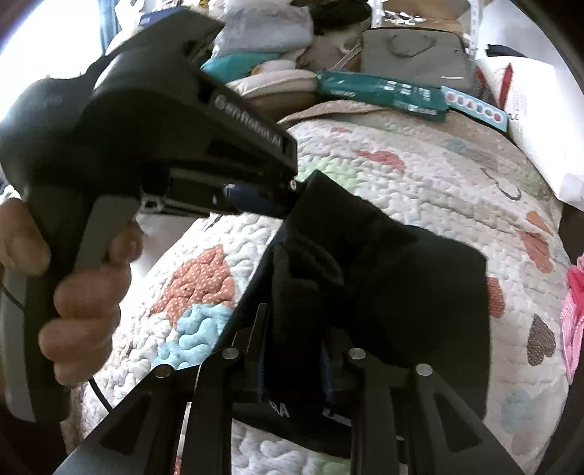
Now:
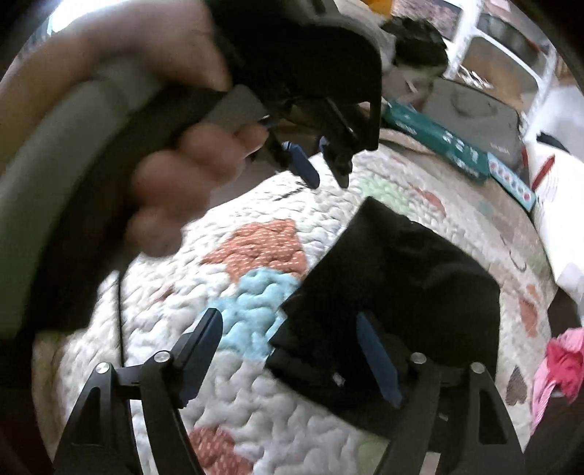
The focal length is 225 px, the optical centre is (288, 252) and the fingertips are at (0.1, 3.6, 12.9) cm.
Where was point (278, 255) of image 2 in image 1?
[208, 288]
